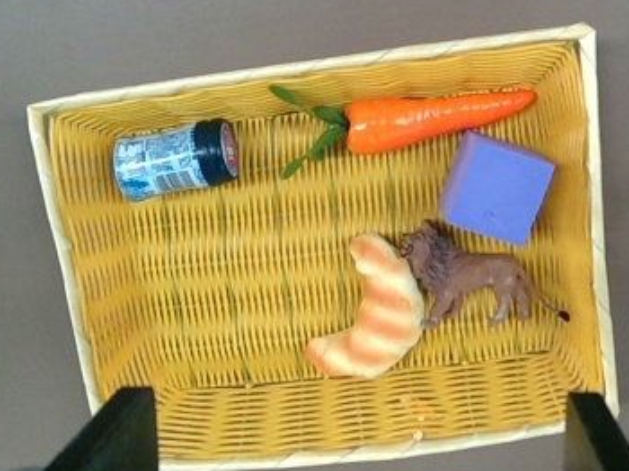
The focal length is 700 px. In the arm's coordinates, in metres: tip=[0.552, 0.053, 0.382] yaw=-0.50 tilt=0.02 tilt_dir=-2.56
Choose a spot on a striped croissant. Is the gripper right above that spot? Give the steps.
Striped croissant: pixel (363, 349)
Spot straight below the gripper: (399, 166)
Error right in the picture ≈ -0.028 m
Error up in the picture ≈ -0.135 m
Picture right, in the arm's axes = (cos(yaw), sin(yaw)) = (cos(-0.50), sin(-0.50)) = (0.878, -0.479)
Picture up, in the arm's axes = (-sin(yaw), cos(yaw)) = (0.479, 0.878)
Move = error right × picture right + error up × picture up = -0.028 × (0.878, -0.479) + (-0.135) × (0.479, 0.878) = (-0.089, -0.105) m
Target = tip + move = (0.552, 0.053) + (-0.089, -0.105) = (0.463, -0.052) m
Length of the move = √((-0.089)² + (-0.105)²) = 0.138 m
Lined up (within 0.02 m)? 0.138 ≥ 0.02, so no
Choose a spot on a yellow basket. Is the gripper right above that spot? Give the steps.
Yellow basket: pixel (200, 290)
Spot straight below the gripper: (399, 166)
Error right in the picture ≈ -0.161 m
Error up in the picture ≈ -0.099 m
Picture right, in the arm's axes = (cos(yaw), sin(yaw)) = (cos(-0.50), sin(-0.50)) = (0.878, -0.479)
Picture up, in the arm's axes = (-sin(yaw), cos(yaw)) = (0.479, 0.878)
Move = error right × picture right + error up × picture up = -0.161 × (0.878, -0.479) + (-0.099) × (0.479, 0.878) = (-0.189, -0.010) m
Target = tip + move = (0.552, 0.053) + (-0.189, -0.010) = (0.363, 0.043) m
Length of the move = √((-0.189)² + (-0.010)²) = 0.189 m
Lined up (within 0.02 m)? 0.189 ≥ 0.02, so no
